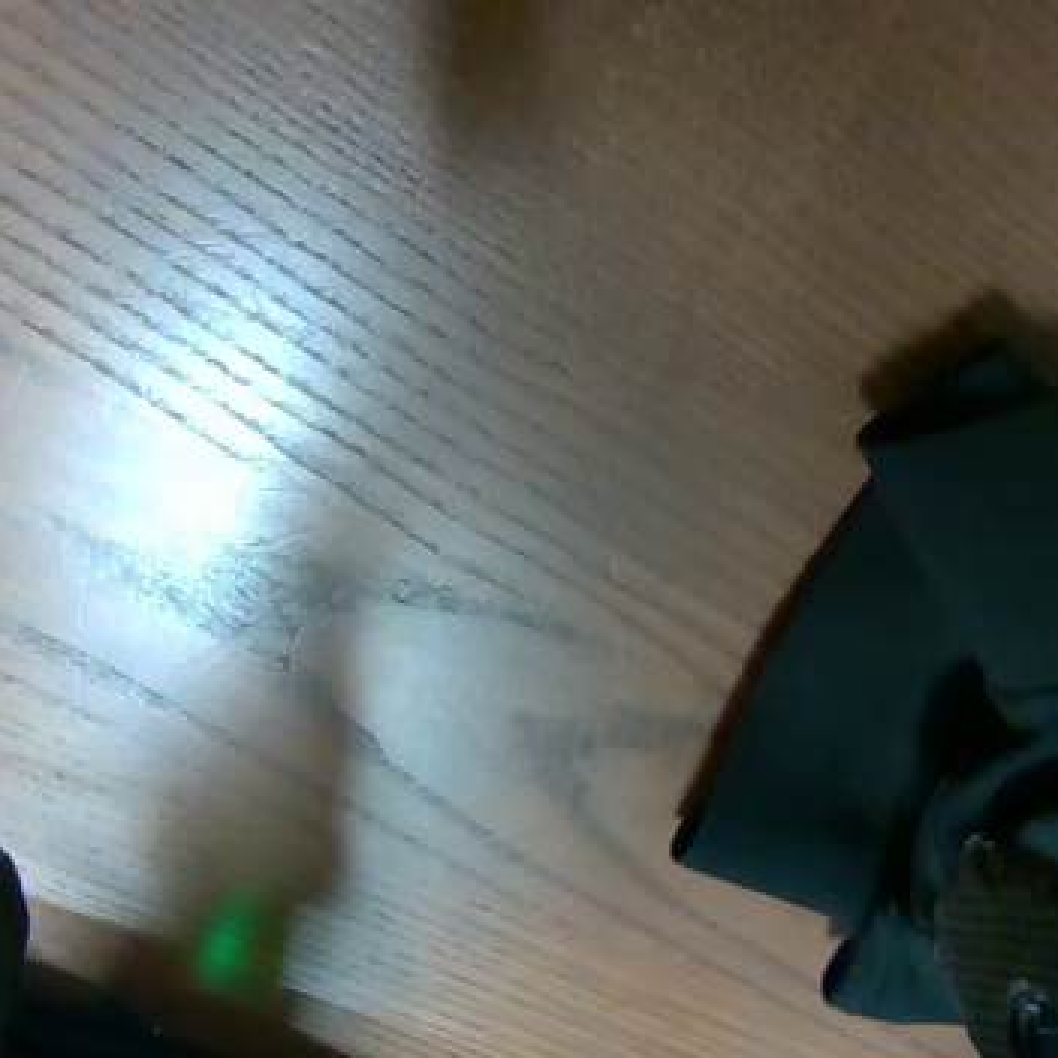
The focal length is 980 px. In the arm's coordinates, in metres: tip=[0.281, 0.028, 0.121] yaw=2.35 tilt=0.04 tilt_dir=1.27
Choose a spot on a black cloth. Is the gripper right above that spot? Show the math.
Black cloth: at (1035, 673)
Where the gripper would land: (468, 407)
Gap right in the image ≈ 0.118 m
Gap up in the image ≈ -0.043 m
Image right, in the arm's axes = (cos(yaw), sin(yaw)) = (cos(2.35), sin(2.35)) = (-0.703, 0.711)
Image up, in the arm's axes = (-sin(yaw), cos(yaw)) = (-0.711, -0.703)
Move = gap right × image right + gap up × image up = 0.118 × (-0.703, 0.711) + (-0.043) × (-0.711, -0.703) = (-0.052, 0.114) m
Goal = tip + move = (0.281, 0.028) + (-0.052, 0.114) = (0.229, 0.142) m
Length of the move = √((-0.052)² + 0.114²) = 0.125 m
Lined up (within 0.02 m)? 0.125 ≥ 0.02, so no
